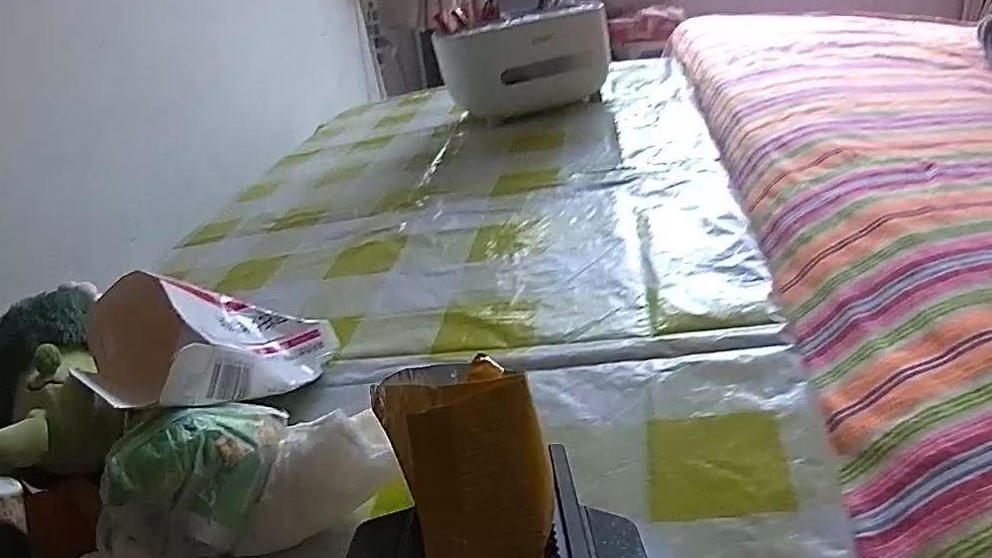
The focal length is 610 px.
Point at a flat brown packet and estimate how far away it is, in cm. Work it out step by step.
Position in the image: (475, 516)
Edges: (423, 533), (553, 502)
Size in pixels = √((553 - 423)² + (533 - 502)²) = 134 px
True size ≈ 1.9 cm
Distance = focal length × true size / size in pixels = 610 × 1.9 / 134 = 8.6 cm
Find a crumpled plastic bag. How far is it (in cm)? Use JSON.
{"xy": [198, 477], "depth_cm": 19.6}
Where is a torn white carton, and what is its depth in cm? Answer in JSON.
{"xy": [209, 348], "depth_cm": 21.3}
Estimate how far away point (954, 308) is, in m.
0.253
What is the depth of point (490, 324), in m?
0.342
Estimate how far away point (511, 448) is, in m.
0.081
